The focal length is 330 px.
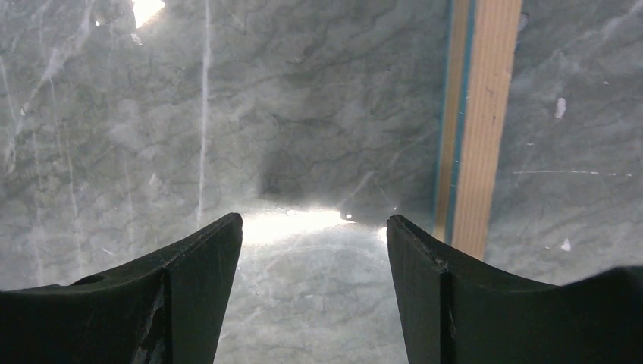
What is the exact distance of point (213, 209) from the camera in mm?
174

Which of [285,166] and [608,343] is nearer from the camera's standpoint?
[608,343]

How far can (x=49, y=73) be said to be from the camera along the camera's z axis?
0.160 metres

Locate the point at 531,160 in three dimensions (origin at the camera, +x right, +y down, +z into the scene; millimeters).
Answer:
(91, -9, 145)

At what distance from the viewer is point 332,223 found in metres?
0.168

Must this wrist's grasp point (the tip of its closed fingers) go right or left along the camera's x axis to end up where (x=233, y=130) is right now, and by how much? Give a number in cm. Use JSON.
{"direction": "left", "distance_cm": 3.9}

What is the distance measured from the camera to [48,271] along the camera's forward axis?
8.08 inches

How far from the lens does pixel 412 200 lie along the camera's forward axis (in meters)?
0.159

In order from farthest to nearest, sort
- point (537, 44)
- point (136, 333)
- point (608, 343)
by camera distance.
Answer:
point (537, 44)
point (136, 333)
point (608, 343)

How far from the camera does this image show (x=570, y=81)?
0.436 feet

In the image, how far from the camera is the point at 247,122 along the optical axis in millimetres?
156

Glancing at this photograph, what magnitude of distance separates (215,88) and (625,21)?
16.9 cm

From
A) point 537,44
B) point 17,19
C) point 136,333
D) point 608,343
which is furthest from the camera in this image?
point 17,19

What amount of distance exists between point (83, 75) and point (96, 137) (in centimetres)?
3.1

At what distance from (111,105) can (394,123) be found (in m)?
0.139

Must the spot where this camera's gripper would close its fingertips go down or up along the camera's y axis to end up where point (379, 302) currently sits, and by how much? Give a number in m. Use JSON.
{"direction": "down", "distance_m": 0.049}

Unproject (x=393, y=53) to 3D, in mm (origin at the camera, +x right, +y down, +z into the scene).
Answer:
(28, -53, 138)

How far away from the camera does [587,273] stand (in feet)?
0.526

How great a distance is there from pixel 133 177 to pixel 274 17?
0.366ft

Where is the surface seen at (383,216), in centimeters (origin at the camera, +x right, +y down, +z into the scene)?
(2.8, 1.8, 16.4)

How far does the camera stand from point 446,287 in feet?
0.251

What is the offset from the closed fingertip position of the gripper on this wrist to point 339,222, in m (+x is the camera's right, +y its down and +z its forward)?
(0.012, 0.003, 0.019)

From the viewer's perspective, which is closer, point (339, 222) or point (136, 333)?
point (136, 333)

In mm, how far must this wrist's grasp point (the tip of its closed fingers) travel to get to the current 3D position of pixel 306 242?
29

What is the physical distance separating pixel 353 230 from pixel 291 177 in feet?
0.137

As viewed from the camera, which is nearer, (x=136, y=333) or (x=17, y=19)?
(x=136, y=333)

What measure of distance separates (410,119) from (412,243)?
0.063 meters
